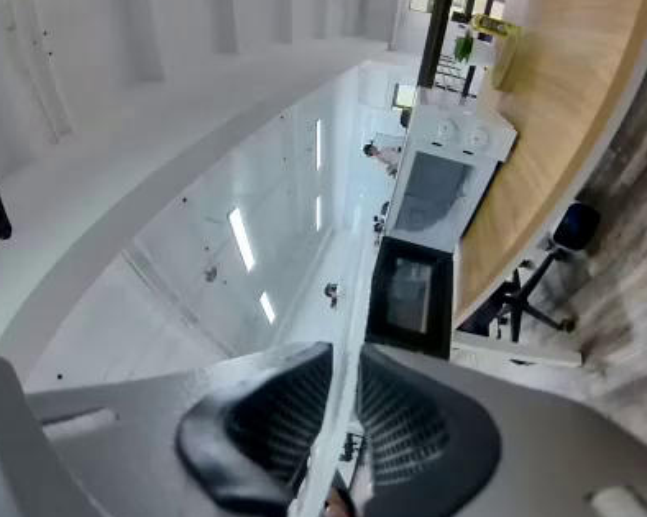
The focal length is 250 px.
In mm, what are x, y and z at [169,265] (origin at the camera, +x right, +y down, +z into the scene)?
(-2076, 134, 3118)

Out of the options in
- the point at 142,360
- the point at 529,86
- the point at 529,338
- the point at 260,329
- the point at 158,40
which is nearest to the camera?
the point at 529,86

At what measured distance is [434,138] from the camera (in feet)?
1.605

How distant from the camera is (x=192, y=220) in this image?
131.44 inches

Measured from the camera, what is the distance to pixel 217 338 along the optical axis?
14.849 feet

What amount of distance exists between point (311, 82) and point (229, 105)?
1.252m

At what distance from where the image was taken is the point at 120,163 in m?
1.104

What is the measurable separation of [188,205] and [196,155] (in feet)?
7.050

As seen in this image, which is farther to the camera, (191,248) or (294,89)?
(191,248)

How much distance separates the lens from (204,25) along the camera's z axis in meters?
2.052

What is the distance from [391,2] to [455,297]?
288.67 inches

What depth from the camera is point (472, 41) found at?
0.585 metres

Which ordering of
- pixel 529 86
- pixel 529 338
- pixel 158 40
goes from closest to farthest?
pixel 529 86 < pixel 529 338 < pixel 158 40

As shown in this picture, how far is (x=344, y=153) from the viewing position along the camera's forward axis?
6013mm

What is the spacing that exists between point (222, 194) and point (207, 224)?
0.527 meters

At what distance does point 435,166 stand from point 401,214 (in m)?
0.185

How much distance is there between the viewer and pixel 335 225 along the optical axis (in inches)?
287.62

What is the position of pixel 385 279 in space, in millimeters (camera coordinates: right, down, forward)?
(173, 63, 686)

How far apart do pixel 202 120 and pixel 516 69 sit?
1.768 meters

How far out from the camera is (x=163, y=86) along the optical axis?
6.451 ft

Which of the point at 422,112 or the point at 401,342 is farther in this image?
the point at 401,342

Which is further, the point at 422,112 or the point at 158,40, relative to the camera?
the point at 158,40

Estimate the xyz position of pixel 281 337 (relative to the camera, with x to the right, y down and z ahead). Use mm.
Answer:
(-1080, 2032, 6315)
